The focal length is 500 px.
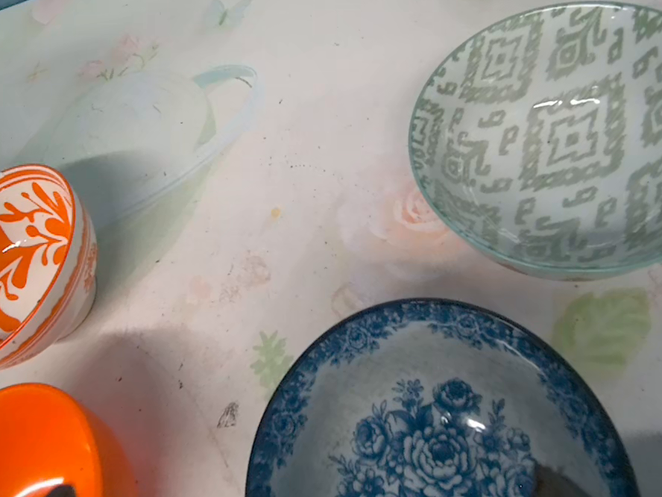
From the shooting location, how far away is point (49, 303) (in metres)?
0.23

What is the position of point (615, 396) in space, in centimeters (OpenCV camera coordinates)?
(11.0, 5.3, 21.0)

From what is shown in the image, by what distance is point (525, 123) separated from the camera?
25.1 cm

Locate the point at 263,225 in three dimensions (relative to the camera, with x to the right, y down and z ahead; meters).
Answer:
(-0.040, -0.013, 0.292)

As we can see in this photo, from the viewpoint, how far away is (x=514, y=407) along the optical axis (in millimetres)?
194

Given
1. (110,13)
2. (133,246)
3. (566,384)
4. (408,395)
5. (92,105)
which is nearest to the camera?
(566,384)

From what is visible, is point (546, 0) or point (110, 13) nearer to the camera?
point (546, 0)

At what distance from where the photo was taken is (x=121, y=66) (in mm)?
402

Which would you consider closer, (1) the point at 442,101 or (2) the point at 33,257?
(1) the point at 442,101

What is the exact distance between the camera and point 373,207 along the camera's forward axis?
0.28 m

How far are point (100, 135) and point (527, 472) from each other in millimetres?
344

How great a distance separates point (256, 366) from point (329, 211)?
0.286 ft

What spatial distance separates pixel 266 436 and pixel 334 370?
3.4 cm

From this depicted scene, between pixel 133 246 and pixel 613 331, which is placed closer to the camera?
pixel 613 331

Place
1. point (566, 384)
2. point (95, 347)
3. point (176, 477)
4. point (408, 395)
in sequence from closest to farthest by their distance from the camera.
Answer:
point (566, 384) < point (408, 395) < point (176, 477) < point (95, 347)

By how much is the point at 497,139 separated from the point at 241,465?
7.51 inches

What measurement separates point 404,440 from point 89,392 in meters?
0.18

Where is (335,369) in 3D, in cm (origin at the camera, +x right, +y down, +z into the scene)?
(0.1, 4.3, 19.8)

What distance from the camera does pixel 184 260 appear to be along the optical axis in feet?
0.98

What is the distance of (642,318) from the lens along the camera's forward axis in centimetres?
21.8

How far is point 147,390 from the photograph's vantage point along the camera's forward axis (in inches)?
10.60

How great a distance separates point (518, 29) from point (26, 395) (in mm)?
269

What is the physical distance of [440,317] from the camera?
0.612 ft
